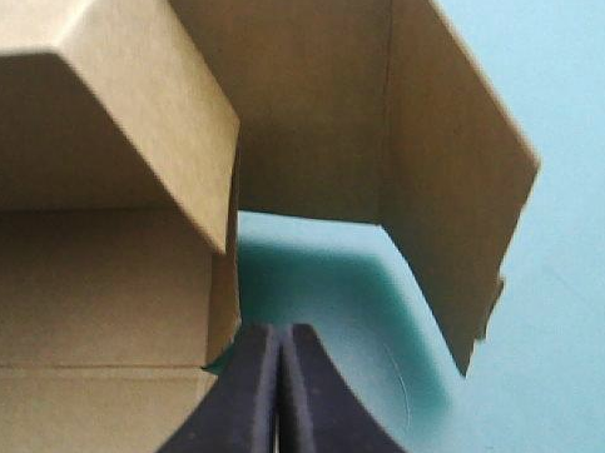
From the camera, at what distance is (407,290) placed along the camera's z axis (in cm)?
37.9

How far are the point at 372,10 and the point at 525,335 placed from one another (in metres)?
0.212

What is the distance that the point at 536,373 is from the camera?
1.146ft

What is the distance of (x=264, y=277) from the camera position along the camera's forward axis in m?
0.388

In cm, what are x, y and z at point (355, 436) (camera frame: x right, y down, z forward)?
(0.7, 2.7, 8.2)

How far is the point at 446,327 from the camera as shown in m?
0.340

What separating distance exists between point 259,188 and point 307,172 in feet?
0.110

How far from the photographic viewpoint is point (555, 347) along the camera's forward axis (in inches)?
14.04

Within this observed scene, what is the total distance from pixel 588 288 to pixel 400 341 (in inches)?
4.50

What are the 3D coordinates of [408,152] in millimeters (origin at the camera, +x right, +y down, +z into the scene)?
(49, -34, 285)

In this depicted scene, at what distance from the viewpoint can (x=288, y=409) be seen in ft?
0.316

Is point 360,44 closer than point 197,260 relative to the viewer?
Yes

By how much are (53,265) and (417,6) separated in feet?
0.943

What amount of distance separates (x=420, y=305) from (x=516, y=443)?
87mm

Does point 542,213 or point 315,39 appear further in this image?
point 542,213

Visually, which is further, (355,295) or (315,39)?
(355,295)

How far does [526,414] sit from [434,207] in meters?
0.135

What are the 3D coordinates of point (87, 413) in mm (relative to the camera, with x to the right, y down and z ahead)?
(-122, 106, 349)

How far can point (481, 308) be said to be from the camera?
280 mm

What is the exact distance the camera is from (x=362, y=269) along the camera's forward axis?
0.387 m

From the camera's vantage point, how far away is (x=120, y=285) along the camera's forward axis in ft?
1.275
